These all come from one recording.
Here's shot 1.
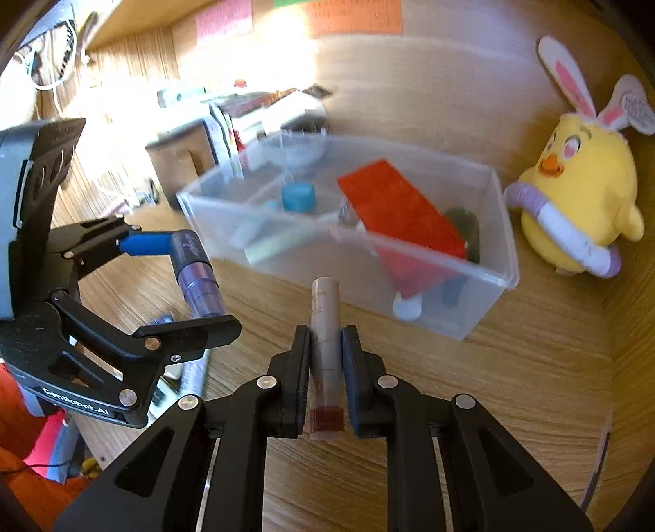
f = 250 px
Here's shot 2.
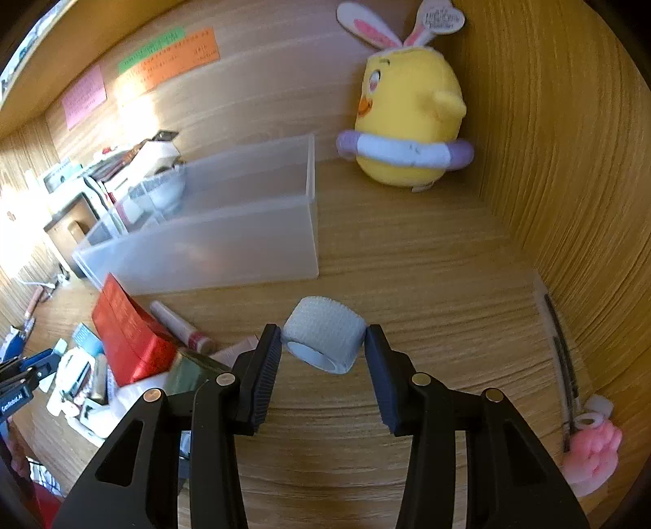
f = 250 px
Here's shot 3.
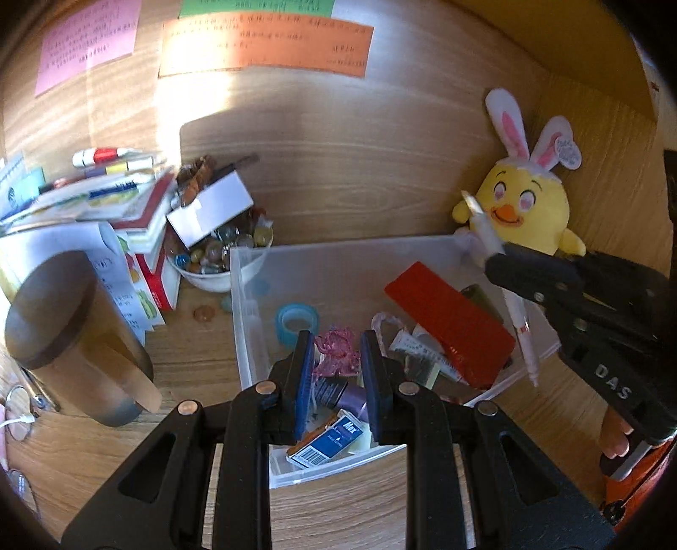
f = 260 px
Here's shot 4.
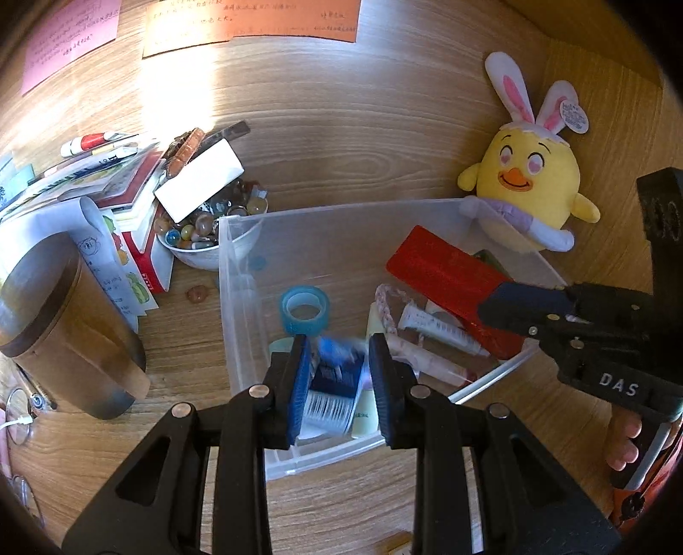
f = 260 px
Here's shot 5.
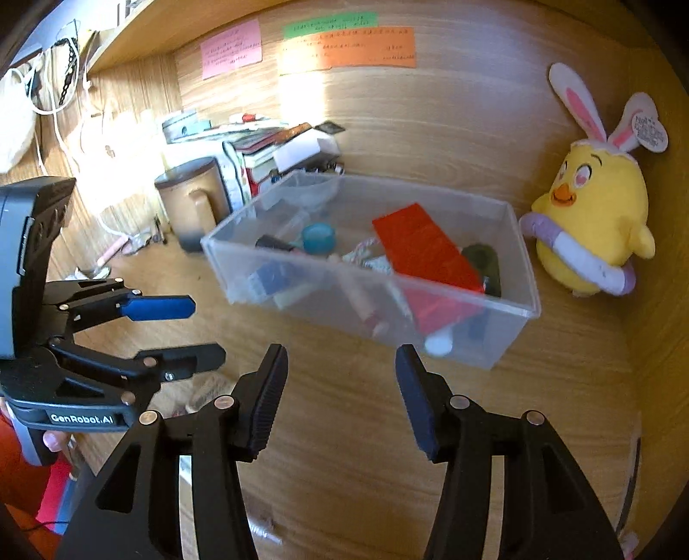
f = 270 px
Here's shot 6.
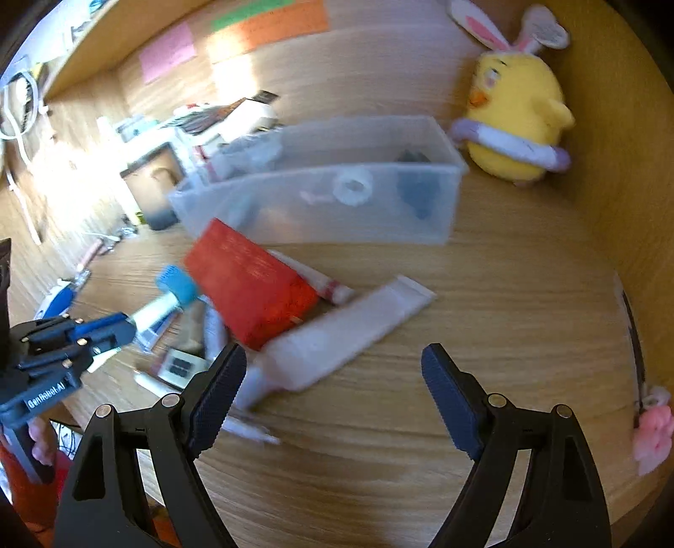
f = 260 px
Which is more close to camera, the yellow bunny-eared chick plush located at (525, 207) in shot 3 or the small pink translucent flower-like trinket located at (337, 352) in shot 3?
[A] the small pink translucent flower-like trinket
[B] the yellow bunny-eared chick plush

[A] the small pink translucent flower-like trinket

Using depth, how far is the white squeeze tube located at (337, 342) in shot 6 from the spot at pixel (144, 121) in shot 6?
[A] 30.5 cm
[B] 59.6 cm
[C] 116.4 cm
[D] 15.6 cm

[B] 59.6 cm

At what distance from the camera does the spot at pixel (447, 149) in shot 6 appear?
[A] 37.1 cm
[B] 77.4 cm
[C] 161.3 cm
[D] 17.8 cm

[D] 17.8 cm

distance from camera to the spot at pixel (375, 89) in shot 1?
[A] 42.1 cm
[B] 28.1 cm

[B] 28.1 cm

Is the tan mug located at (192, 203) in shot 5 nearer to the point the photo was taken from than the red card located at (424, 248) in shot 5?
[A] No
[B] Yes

[A] No

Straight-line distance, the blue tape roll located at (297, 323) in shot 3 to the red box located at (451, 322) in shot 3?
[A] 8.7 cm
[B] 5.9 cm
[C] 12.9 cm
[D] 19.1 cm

[C] 12.9 cm

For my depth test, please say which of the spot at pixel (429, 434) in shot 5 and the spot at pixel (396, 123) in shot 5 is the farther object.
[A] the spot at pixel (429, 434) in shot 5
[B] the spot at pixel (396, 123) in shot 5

[B] the spot at pixel (396, 123) in shot 5

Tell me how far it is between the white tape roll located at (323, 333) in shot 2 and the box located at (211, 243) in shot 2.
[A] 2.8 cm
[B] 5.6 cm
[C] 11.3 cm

[C] 11.3 cm

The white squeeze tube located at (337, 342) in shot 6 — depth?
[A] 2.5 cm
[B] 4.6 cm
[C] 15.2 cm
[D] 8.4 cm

[C] 15.2 cm

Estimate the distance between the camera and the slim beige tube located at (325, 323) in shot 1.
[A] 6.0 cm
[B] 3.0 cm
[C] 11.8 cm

[C] 11.8 cm

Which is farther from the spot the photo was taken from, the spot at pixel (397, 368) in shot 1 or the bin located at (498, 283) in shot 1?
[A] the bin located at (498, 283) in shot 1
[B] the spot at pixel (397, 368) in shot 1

[B] the spot at pixel (397, 368) in shot 1

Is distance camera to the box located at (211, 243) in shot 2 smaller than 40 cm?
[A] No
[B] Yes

[B] Yes

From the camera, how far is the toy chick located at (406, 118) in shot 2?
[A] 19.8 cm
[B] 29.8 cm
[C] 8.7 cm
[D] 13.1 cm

[A] 19.8 cm

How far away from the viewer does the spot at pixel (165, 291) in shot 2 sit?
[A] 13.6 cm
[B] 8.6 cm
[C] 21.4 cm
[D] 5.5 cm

[C] 21.4 cm

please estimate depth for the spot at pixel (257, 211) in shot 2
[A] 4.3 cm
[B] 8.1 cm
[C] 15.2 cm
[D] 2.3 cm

[C] 15.2 cm

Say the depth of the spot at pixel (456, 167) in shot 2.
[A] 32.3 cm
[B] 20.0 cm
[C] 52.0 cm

[B] 20.0 cm

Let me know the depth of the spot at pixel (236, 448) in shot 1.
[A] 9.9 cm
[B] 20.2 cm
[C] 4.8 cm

[C] 4.8 cm

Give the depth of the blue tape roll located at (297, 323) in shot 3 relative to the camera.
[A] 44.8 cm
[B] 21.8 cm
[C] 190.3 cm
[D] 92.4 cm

[B] 21.8 cm

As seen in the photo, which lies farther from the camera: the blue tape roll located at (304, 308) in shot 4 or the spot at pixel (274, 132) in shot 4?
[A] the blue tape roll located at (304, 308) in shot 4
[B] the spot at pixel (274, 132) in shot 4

[B] the spot at pixel (274, 132) in shot 4

